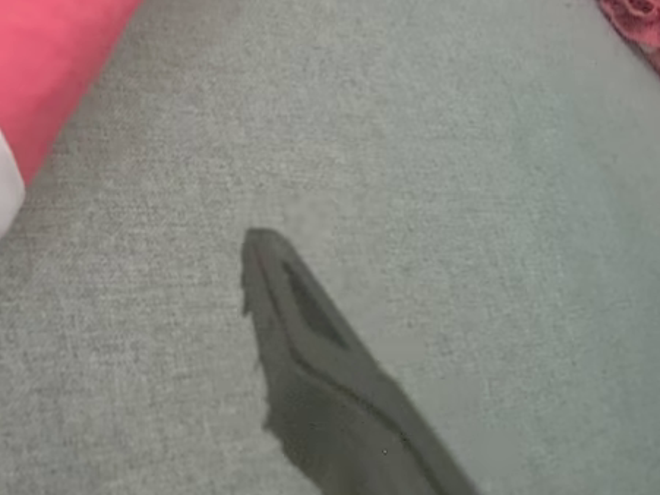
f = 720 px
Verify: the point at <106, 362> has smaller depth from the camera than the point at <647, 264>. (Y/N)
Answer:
Y
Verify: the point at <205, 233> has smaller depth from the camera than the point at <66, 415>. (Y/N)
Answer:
N
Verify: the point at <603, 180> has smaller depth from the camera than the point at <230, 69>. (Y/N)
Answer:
N
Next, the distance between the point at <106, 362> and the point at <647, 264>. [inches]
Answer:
10 inches
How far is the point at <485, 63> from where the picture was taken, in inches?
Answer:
12 inches
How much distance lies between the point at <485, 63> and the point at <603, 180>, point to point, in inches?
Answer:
3 inches
